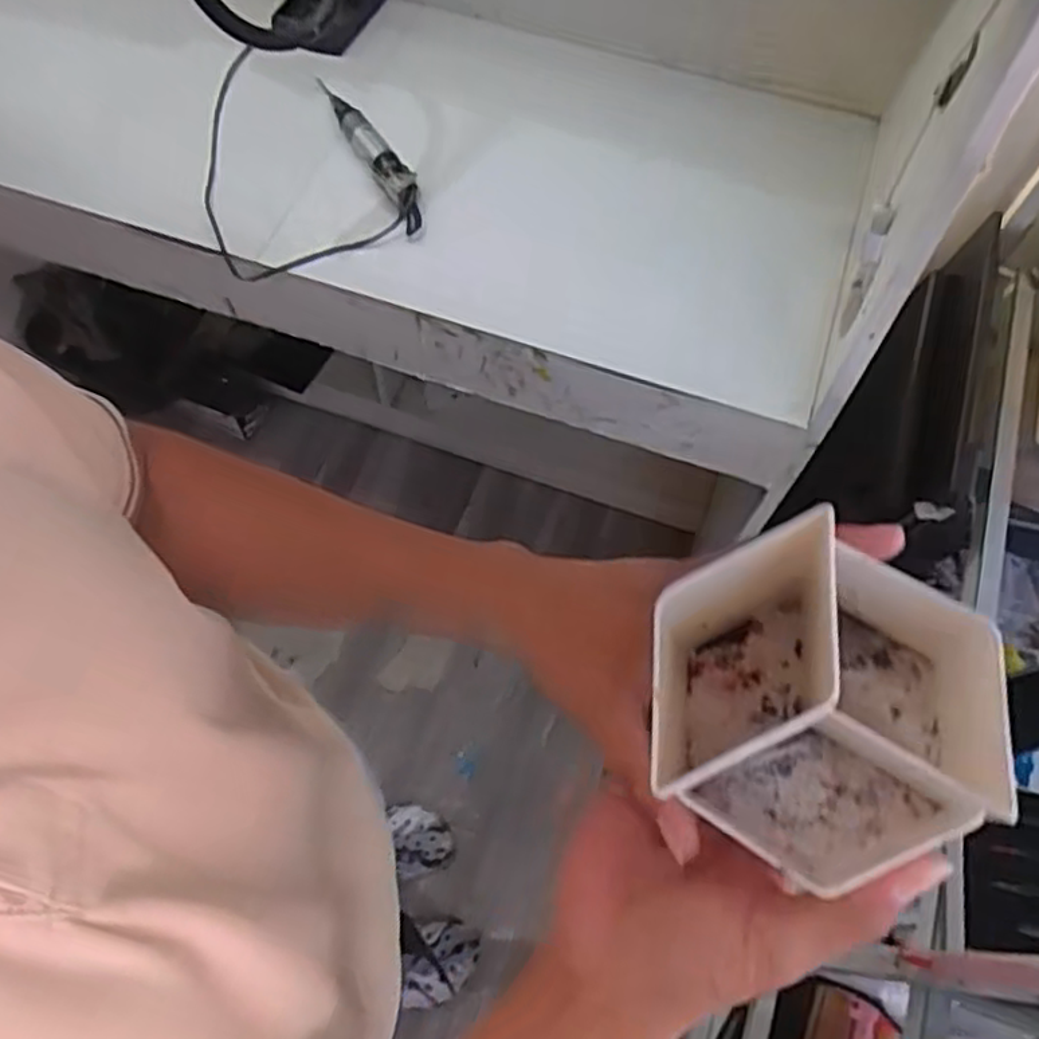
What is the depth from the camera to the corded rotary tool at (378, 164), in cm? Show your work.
Edge pixels: (318, 80), (416, 234)
Real size parallel to the image plane ≈ 20.0 cm
Apparent size = √((416 − 318)² + (234 − 80)²) = 183 px
Focal length ≈ 830 px
Distance from the camera = focal length × real size / apparent size = 830 × 20.0 / 183 = 90.7 cm
